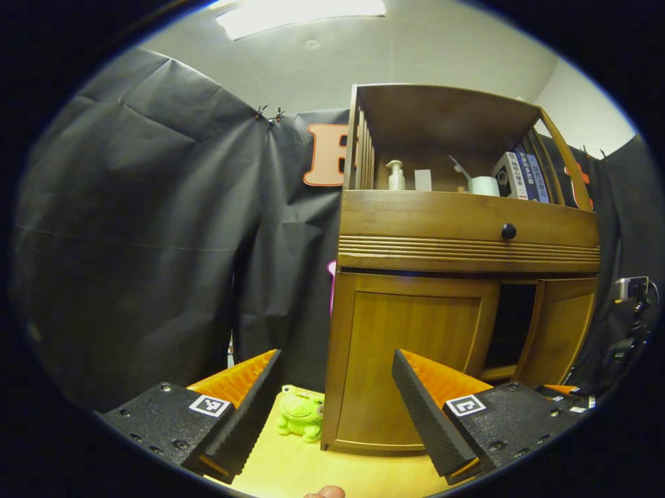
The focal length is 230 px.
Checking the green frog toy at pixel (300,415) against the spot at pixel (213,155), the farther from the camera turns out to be the spot at pixel (213,155).
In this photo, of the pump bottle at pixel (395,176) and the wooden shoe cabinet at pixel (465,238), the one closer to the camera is the wooden shoe cabinet.
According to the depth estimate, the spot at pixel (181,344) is 0.398 meters from the camera.
